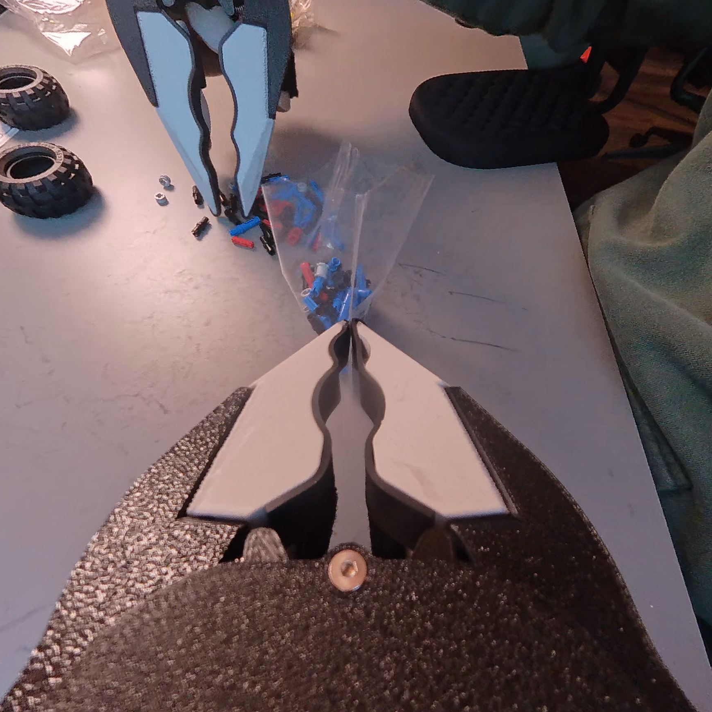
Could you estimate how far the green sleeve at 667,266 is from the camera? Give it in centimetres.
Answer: 19.6 cm
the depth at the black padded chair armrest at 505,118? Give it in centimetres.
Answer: 29.7 cm
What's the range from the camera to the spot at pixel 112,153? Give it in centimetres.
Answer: 27.0 cm
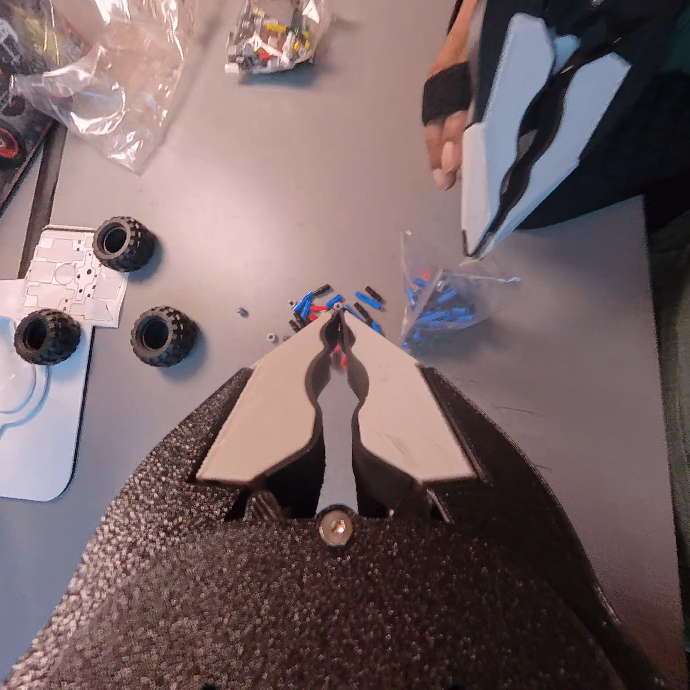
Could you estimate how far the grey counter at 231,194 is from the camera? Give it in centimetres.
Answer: 29.3 cm
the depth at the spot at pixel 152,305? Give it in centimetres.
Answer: 29.2 cm
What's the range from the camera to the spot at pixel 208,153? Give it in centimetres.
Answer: 30.6 cm
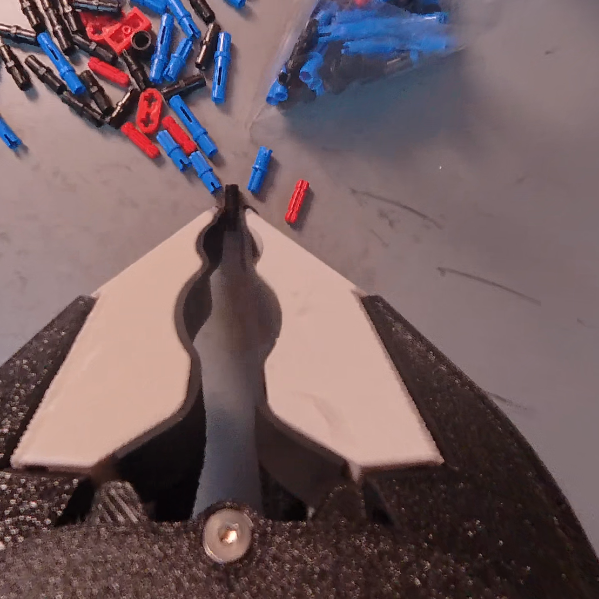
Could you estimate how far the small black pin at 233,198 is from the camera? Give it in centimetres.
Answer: 14.7 cm
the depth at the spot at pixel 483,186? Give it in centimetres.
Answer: 16.3 cm
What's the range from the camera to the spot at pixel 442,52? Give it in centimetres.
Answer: 15.3 cm
